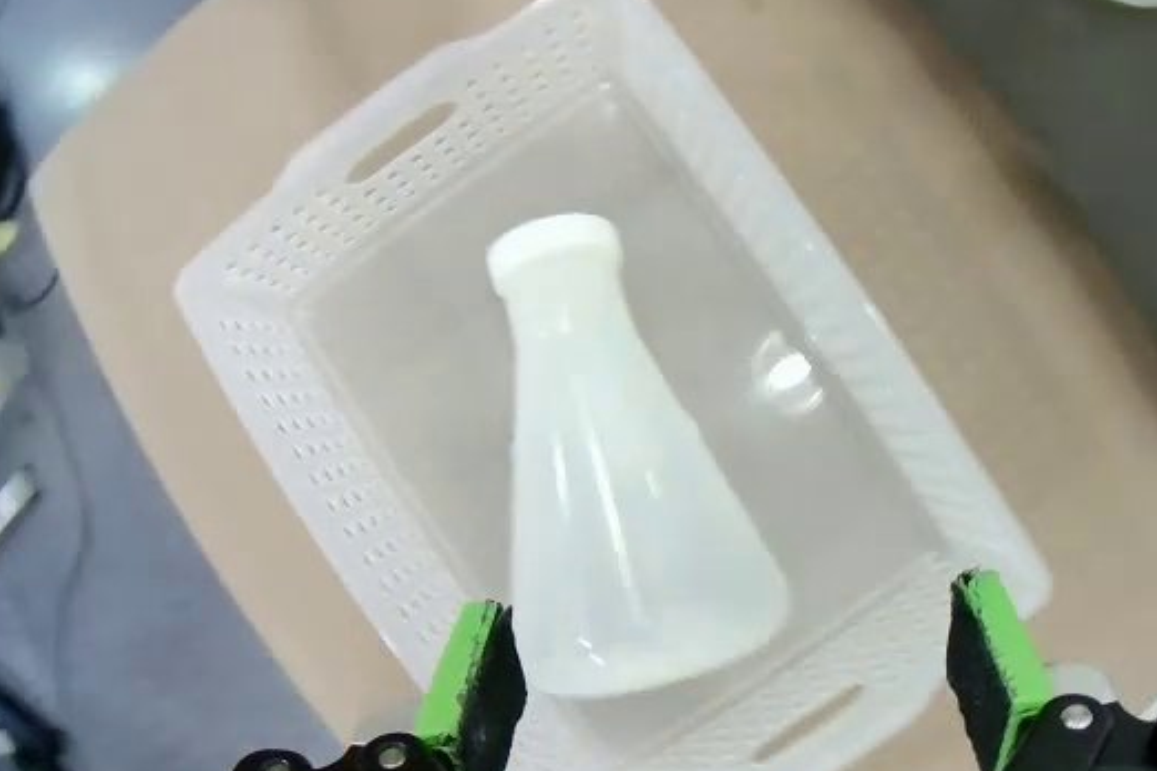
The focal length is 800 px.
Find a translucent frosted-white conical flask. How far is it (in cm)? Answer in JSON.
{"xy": [646, 579], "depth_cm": 25.1}
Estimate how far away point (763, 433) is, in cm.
34.6
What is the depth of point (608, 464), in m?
0.264
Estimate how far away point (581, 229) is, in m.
0.290
